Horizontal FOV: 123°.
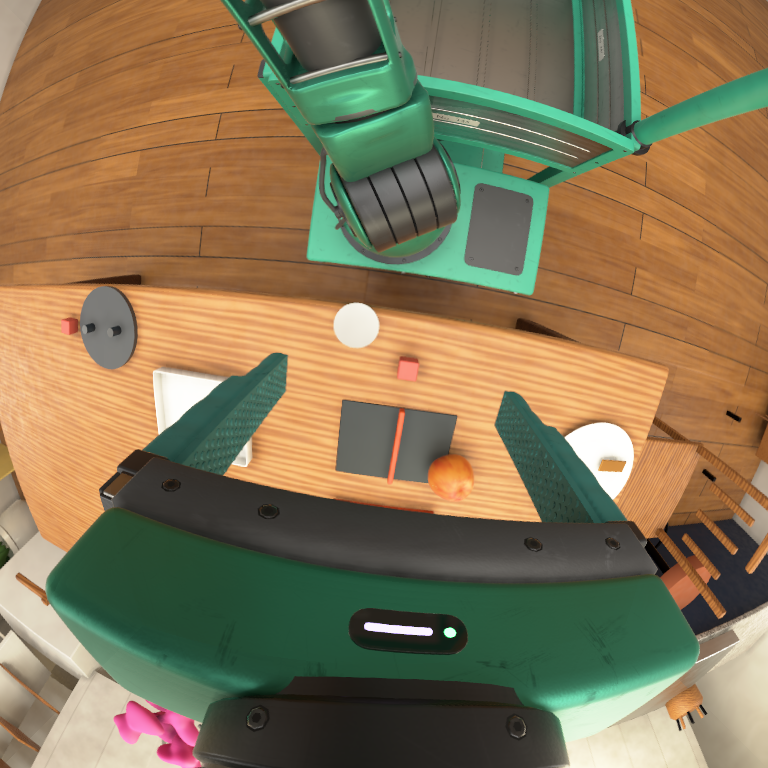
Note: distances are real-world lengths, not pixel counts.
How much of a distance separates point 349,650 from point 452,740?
2.1 cm

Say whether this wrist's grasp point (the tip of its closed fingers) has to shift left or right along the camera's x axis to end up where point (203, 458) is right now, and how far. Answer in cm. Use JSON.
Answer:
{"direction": "left", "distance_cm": 6.6}

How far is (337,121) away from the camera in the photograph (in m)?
0.22

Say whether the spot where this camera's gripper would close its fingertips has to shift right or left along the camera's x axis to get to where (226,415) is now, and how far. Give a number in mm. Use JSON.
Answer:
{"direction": "left", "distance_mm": 65}

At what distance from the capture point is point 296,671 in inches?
1.47

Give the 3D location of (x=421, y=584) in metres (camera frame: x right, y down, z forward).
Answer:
(0.007, 0.036, 0.057)

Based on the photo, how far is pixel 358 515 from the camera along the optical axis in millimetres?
73

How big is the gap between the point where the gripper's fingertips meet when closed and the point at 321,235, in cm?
44.5

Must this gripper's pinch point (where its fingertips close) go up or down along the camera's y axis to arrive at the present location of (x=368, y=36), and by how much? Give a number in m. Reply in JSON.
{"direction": "up", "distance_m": 0.238}

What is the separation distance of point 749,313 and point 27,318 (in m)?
3.16

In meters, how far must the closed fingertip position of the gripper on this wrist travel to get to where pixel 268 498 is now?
0.14

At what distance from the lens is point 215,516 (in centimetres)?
6.4

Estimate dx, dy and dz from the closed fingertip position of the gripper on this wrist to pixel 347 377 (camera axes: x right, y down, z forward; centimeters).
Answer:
(-7.3, -1.6, 44.3)

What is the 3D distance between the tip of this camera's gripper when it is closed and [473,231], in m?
0.45

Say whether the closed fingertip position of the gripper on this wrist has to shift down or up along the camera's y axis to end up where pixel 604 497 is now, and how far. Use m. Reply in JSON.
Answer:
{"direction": "down", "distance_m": 0.037}

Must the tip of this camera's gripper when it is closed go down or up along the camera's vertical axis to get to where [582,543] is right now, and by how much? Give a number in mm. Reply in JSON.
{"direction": "down", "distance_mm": 34}

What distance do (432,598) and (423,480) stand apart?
2.231 feet

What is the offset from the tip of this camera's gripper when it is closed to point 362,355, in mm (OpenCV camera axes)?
(-45, -55, 429)

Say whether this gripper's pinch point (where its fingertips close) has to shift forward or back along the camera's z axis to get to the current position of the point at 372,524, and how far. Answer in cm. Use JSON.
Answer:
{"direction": "back", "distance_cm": 13.7}

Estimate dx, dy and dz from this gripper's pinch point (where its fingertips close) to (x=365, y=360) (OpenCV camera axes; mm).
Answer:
(-39, -46, 432)
